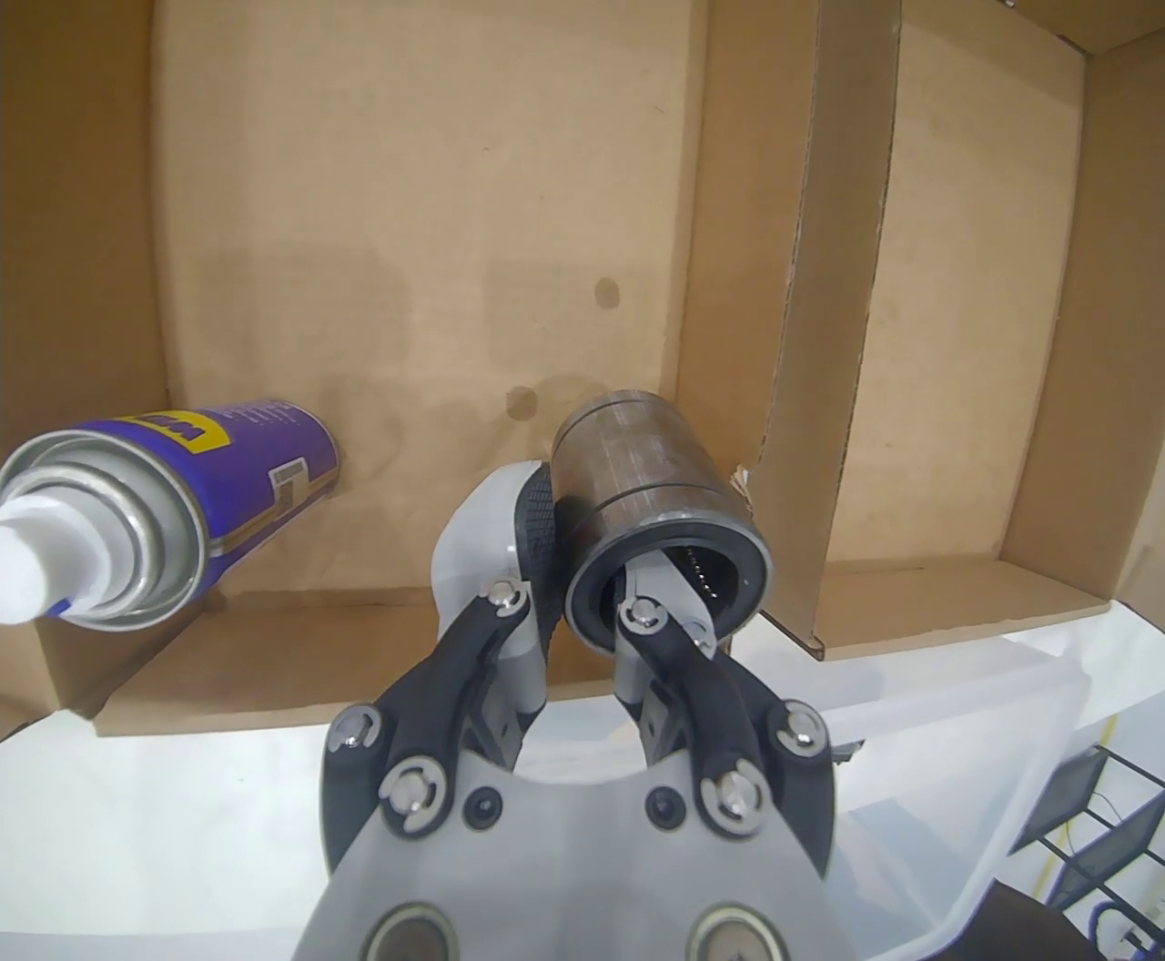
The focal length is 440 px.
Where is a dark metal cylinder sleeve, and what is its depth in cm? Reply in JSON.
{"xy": [638, 472], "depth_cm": 11.7}
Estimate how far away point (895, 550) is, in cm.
25.2
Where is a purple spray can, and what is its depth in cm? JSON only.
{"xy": [208, 491], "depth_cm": 9.1}
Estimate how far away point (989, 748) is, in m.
0.341
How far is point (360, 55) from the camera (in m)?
0.141
